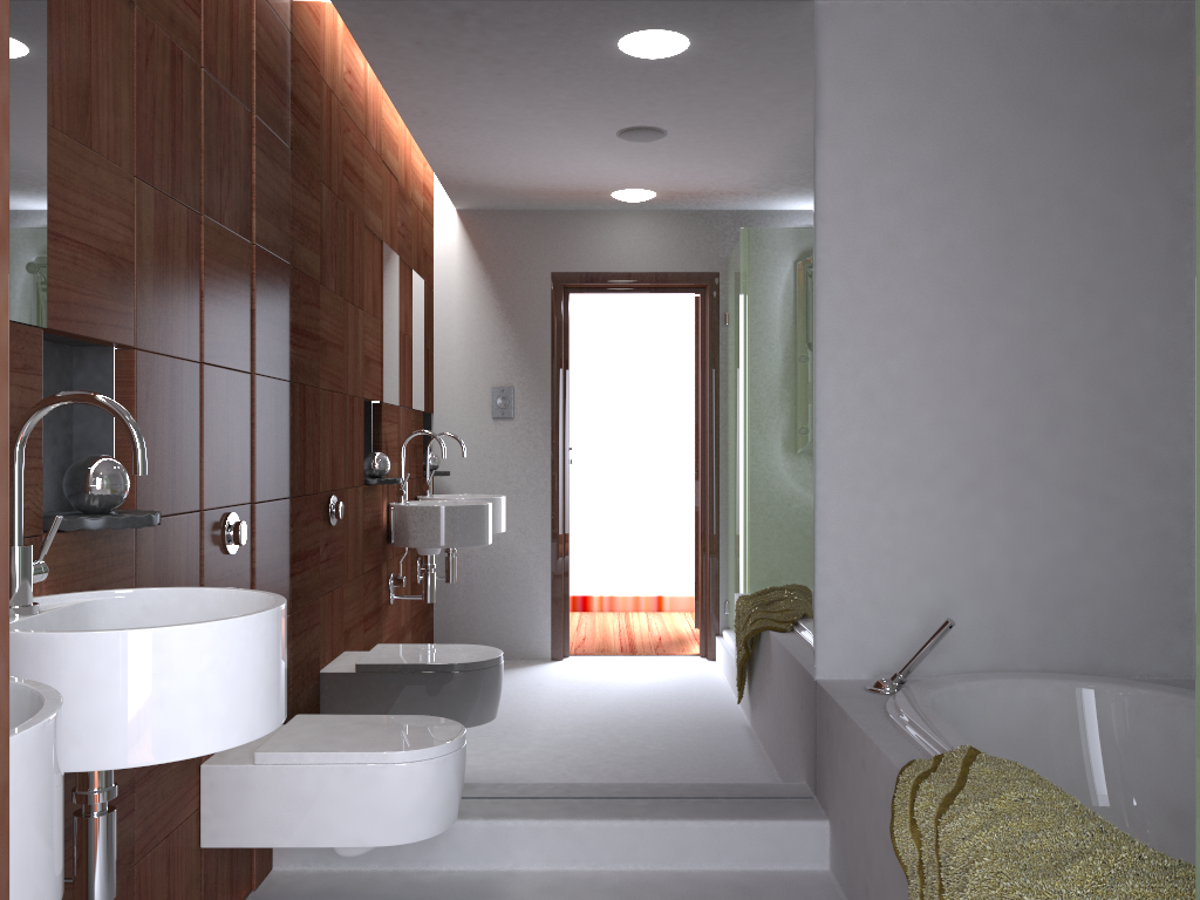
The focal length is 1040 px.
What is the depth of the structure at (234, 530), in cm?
239.1
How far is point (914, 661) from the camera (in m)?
2.648
